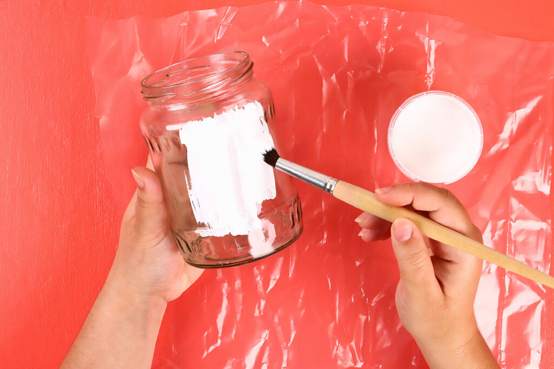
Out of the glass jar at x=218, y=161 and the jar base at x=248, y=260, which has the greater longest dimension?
glass jar
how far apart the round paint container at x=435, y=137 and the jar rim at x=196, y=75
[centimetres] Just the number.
19.9
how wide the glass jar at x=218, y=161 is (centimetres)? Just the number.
8.2
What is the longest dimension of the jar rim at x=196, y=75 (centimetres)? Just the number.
8.2
